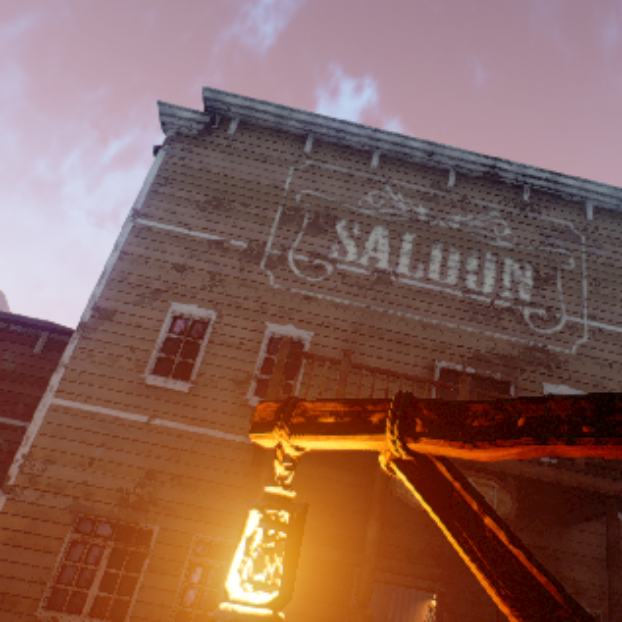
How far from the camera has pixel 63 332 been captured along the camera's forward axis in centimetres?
1601

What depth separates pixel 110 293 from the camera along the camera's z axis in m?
13.6

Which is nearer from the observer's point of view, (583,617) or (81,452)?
(583,617)

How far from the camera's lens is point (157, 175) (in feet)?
48.4

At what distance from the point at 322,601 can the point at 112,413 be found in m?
5.01

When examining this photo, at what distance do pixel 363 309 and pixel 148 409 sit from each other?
4666 mm

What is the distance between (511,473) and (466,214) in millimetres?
7357

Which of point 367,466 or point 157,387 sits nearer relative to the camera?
point 367,466

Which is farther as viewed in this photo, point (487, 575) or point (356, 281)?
point (356, 281)

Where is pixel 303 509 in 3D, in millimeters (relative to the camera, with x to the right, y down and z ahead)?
(-9, 648, 2290)

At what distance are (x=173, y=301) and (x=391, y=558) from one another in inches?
255

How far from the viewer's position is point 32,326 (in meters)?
16.0

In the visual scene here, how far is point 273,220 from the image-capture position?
14.5 meters

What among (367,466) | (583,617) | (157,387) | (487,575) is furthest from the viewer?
(157,387)

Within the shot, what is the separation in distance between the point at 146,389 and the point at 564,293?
9.32 metres

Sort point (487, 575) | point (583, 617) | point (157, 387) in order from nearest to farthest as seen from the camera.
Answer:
point (583, 617), point (487, 575), point (157, 387)

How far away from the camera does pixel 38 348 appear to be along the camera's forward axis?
16.0m

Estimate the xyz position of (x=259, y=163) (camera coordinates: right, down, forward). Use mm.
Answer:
(-1200, -3611, 15112)

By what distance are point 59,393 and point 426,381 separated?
22.9 ft

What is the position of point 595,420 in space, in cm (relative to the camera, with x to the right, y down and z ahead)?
(80, 30, 173)

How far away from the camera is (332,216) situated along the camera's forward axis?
14.7 meters

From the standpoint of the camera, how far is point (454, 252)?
14.5 metres

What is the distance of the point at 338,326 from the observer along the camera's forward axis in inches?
536
